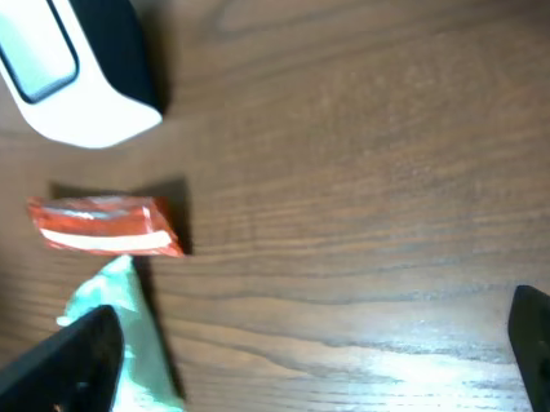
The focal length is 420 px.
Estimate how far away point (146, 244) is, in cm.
30.4
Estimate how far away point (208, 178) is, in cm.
30.1
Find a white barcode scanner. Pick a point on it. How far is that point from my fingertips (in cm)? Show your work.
Where the fingertips would meet: at (302, 332), depth ≈ 9.5 cm
White barcode scanner: at (58, 21), depth ≈ 25.9 cm
Ahead = object depth - fingertip depth = 25.9 - 9.5 = 16.4 cm
Right of the fingertips ≈ -15.2 cm
Down from the fingertips ≈ -13.3 cm
Straight-line distance = sqrt(ahead^2 + right^2 + down^2) = sqrt(16.4^2 + (-15.2)^2 + (-13.3)^2) = 26.0 cm
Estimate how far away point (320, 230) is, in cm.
26.0
